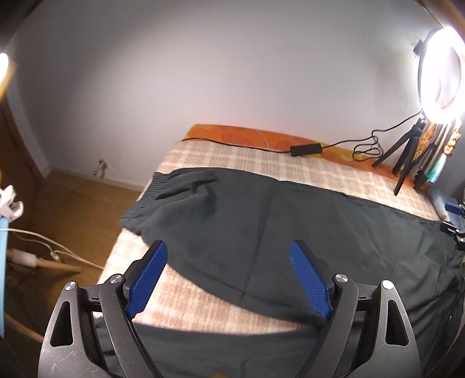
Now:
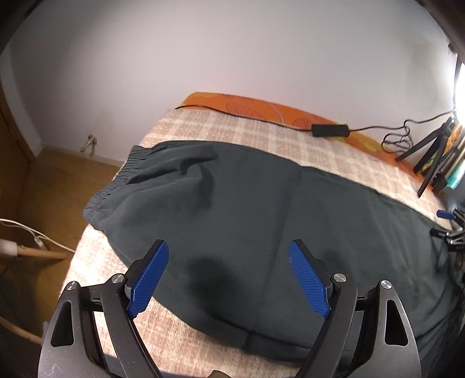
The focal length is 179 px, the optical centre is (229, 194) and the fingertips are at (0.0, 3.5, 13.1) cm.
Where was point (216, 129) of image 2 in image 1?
[215, 157]
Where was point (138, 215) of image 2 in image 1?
[166, 220]
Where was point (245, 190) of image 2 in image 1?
[238, 201]
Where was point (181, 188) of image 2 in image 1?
[194, 201]
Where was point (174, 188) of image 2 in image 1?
[189, 202]
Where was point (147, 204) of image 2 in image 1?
[172, 212]
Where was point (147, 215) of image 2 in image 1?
[172, 220]
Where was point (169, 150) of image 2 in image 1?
[182, 175]
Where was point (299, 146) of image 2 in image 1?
[279, 165]
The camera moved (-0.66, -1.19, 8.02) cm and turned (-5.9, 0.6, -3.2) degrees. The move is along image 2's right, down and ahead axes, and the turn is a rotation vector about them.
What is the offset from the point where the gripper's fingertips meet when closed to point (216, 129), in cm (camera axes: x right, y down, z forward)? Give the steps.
In image 1: (215, 157)
Lens distortion: small
With the camera's turn undone = (215, 157) rotated by (5.9, -0.6, 3.2) degrees = (215, 136)
Parallax in y = 136 - 129 = 7 px, too small to triangulate
Depth: about 24.3 cm
Right of the camera: about -1.8 cm
Down from the camera: about -9.2 cm
Offset = (right, down, depth) - fingertips = (-1.8, -9.2, 24.3) - (0.0, 3.5, 13.1) = (-1.8, -12.7, 11.2) cm
Is that point where the fingertips would close? no
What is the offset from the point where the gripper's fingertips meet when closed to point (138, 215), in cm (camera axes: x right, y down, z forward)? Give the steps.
In image 1: (166, 220)
Lens distortion: too large to triangulate
Depth: about 13.6 cm
Right of the camera: about -7.6 cm
Down from the camera: about 1.7 cm
Offset = (right, down, depth) - fingertips = (-7.6, 1.7, 13.6) - (0.0, 3.5, 13.1) = (-7.6, -1.8, 0.5) cm
Is that point where the fingertips would close? no
